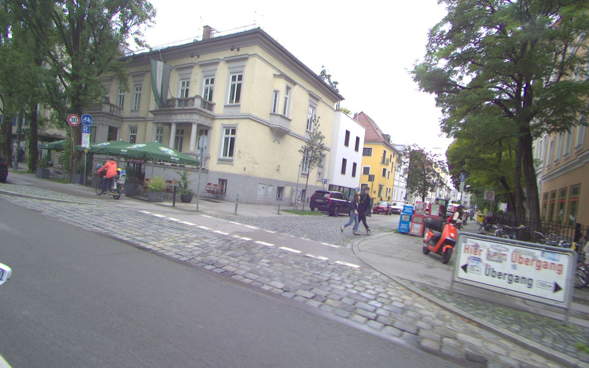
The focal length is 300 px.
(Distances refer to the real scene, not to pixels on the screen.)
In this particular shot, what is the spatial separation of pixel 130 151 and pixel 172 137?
7.14 meters

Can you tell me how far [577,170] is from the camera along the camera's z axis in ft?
59.9

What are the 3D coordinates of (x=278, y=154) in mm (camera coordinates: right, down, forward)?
(-1330, -2866, 23554)

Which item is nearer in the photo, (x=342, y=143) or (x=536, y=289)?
(x=536, y=289)

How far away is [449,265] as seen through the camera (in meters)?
7.74

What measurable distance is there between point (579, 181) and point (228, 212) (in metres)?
20.0

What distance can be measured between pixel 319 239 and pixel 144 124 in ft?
76.0

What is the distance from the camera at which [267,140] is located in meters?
22.1

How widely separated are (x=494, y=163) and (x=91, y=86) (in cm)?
2702

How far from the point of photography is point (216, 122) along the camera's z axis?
860 inches

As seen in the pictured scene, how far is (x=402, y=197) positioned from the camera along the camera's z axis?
62.0 meters

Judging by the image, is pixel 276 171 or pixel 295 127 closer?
pixel 276 171

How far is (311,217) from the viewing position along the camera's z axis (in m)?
16.8

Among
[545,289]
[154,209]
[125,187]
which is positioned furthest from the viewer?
[125,187]

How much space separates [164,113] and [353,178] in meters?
23.4

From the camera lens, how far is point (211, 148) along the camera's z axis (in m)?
22.0

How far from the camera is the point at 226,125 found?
21.3 metres

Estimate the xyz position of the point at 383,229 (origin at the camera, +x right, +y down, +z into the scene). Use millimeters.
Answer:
(4526, 1844, 15616)

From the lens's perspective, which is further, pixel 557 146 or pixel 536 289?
pixel 557 146

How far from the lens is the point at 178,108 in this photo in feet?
71.5

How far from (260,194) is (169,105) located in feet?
30.6

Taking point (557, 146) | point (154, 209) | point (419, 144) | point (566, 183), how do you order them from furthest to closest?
point (557, 146) → point (566, 183) → point (419, 144) → point (154, 209)

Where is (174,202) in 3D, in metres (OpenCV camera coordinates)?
(-6.01, 0.49, 14.99)
